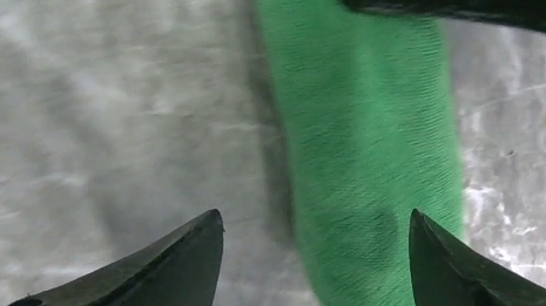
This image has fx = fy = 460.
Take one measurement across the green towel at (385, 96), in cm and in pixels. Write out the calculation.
Physical size ≈ 6.1 cm
Endpoints: (281, 114), (448, 86)
Size in pixels = √((448 - 281)² + (114 - 86)²) = 169 px
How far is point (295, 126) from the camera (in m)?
0.16
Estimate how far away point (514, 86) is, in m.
0.24
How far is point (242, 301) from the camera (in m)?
0.21
